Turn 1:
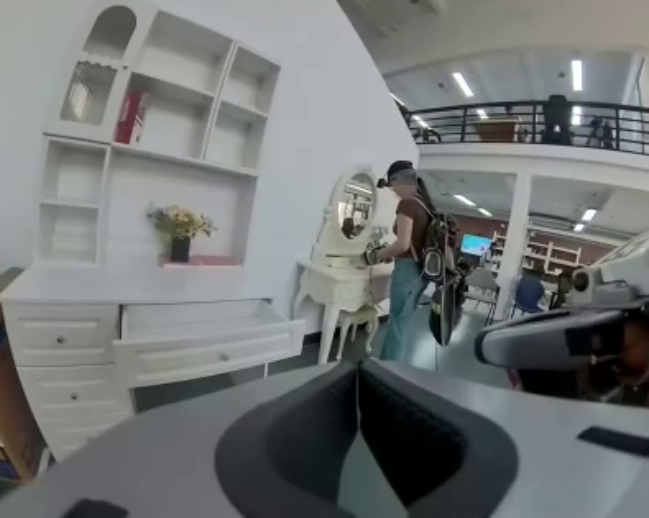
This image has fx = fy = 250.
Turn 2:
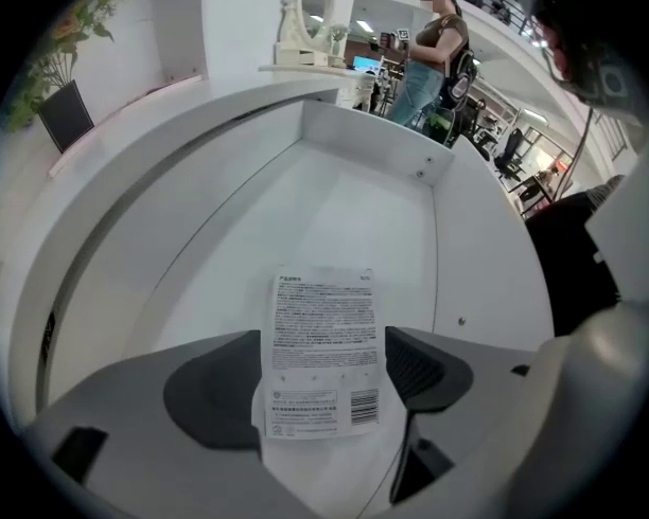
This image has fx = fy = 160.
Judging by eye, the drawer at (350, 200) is 0.21 meters from the camera.
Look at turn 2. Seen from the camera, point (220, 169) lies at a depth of 0.15 meters.
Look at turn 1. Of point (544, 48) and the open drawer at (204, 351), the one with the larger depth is point (544, 48).
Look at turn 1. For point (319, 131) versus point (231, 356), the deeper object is point (319, 131).
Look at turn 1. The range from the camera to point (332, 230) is 1.94 meters.
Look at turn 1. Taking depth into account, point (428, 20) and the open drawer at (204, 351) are 6.84 meters apart.
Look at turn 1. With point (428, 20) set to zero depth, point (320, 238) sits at -1.86 meters.
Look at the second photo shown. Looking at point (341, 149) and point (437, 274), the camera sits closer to point (437, 274).
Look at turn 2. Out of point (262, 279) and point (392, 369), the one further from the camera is point (262, 279).
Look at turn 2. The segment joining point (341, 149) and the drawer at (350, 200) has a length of 0.15 meters.
